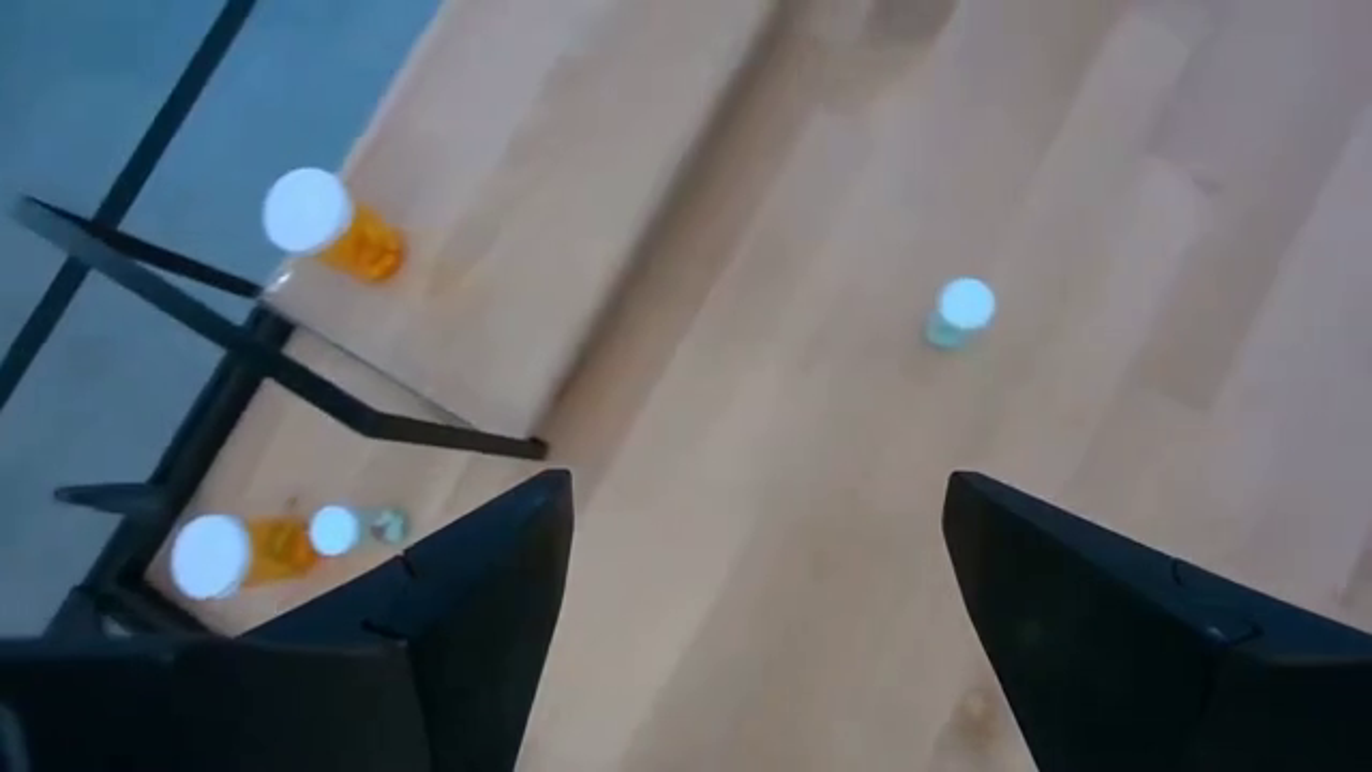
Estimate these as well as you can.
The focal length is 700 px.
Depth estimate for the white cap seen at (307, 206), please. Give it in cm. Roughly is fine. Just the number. 36
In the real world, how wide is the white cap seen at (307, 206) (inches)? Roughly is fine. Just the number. 2
